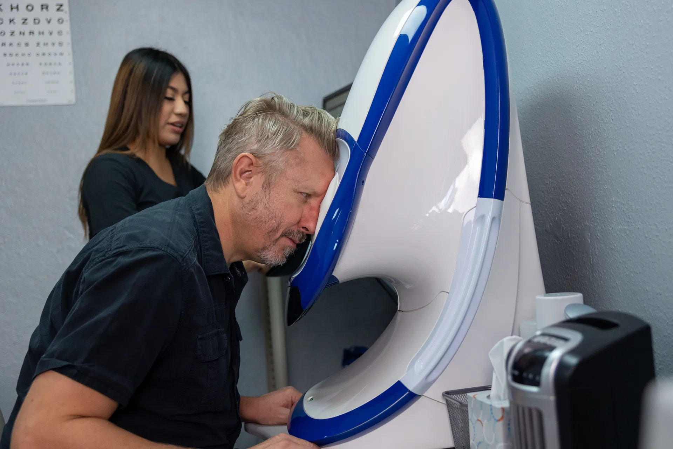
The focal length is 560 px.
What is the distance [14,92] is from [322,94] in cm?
97

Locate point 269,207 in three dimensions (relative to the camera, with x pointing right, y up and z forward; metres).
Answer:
(-0.11, 0.03, 0.93)

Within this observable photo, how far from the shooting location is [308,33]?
1896 mm

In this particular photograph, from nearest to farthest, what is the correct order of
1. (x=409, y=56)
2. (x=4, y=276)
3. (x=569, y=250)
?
1. (x=409, y=56)
2. (x=569, y=250)
3. (x=4, y=276)

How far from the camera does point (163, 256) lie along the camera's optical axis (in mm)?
761

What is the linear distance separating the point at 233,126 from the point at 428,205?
42 cm

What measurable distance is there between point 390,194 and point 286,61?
1.27m

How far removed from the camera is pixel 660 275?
702 mm

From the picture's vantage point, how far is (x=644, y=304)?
731mm

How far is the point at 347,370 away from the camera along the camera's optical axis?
90 cm

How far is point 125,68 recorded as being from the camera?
160cm

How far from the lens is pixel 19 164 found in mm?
1737

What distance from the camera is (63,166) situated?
1769 mm

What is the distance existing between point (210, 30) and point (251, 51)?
145mm

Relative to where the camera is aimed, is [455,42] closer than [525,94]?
Yes

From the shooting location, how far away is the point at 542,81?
98 cm

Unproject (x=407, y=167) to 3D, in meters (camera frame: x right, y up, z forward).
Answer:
(0.09, 0.08, 0.75)

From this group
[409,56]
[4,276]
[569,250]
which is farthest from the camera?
[4,276]

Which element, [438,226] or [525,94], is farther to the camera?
[525,94]

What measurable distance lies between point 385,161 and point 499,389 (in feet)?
1.03

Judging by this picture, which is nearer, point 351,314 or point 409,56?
point 409,56

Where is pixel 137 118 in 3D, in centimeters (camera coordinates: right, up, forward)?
(-56, 30, 158)

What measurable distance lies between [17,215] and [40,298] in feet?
0.87
